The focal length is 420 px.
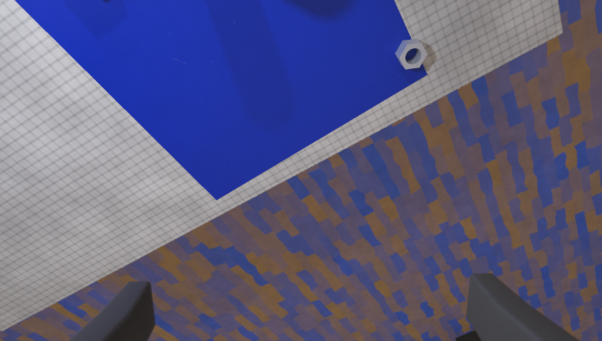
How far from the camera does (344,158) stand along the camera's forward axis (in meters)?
1.79

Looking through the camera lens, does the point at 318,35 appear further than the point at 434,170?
No

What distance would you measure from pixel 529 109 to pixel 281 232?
1.22m

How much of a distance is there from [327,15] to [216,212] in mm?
333

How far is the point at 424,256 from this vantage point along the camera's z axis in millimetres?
2222

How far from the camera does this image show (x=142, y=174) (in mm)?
593

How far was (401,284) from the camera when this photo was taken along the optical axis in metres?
2.33

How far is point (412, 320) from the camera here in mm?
2547

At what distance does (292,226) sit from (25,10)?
1.60m

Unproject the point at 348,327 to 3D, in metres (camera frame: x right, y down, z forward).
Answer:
(0.286, 0.938, 2.498)

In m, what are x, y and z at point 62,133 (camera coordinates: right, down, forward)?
(-0.308, -0.047, 0.542)

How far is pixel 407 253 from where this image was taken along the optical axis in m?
2.19

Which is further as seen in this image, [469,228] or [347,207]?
[469,228]

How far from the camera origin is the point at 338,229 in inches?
79.65

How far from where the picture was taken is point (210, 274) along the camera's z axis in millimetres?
2080

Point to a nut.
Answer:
(416,58)

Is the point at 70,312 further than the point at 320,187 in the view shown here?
Yes

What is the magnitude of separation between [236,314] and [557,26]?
6.898ft
